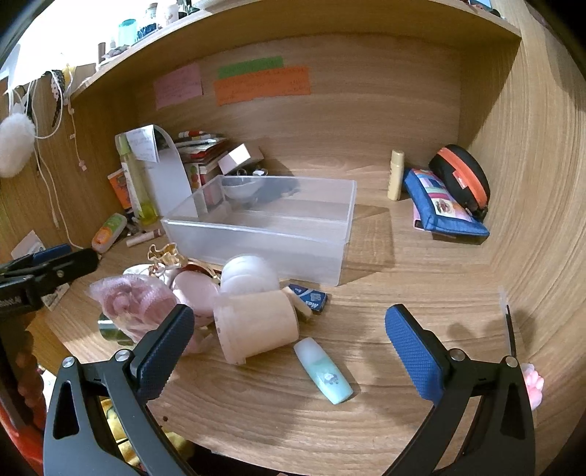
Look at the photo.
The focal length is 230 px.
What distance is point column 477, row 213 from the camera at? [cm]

around 26.4 cm

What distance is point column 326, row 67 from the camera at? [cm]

around 33.3 cm

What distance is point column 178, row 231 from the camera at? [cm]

around 29.2 cm

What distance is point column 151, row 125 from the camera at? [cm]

around 28.8 cm

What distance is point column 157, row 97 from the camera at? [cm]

around 41.2 cm

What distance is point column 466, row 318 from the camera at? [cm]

around 19.8 cm

